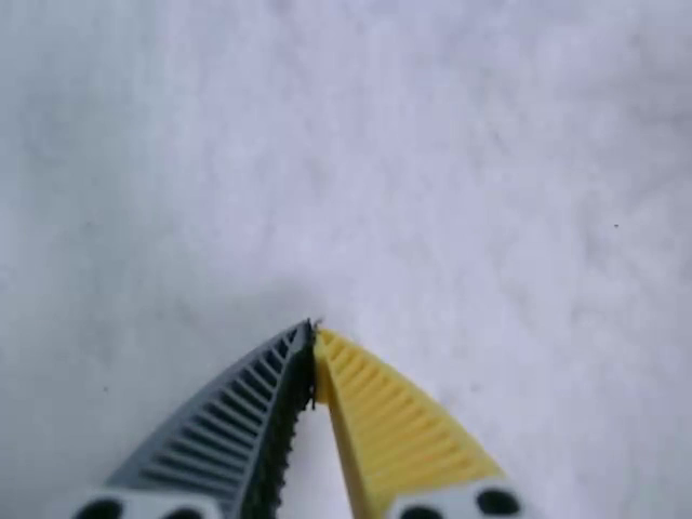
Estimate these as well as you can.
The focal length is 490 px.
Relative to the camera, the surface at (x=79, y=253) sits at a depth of 137 mm.
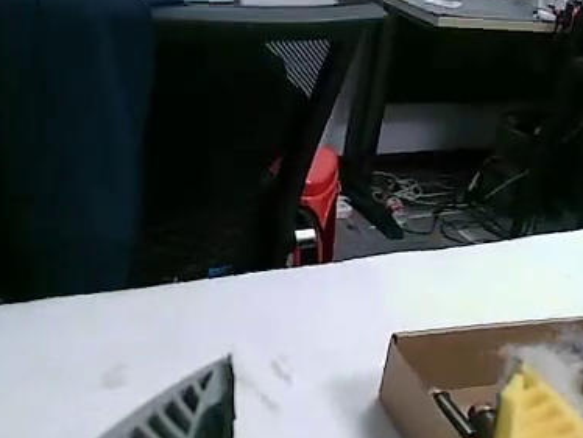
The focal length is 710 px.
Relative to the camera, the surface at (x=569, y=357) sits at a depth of 457 mm.
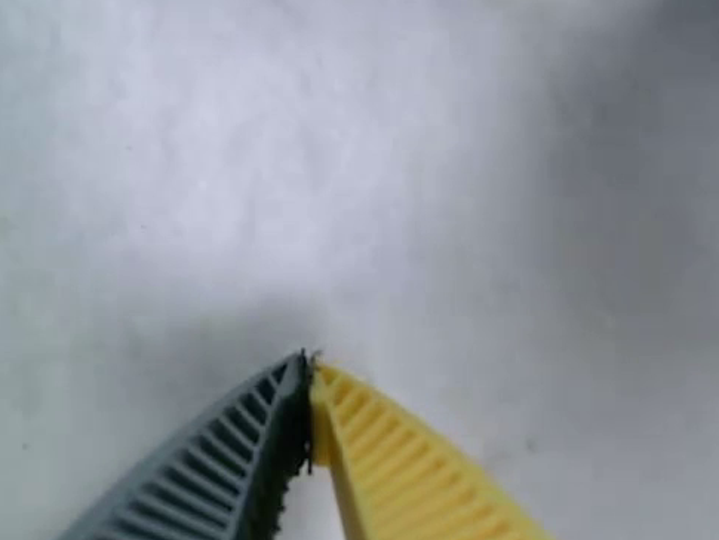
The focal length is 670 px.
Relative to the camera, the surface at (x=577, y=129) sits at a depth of 134 mm.
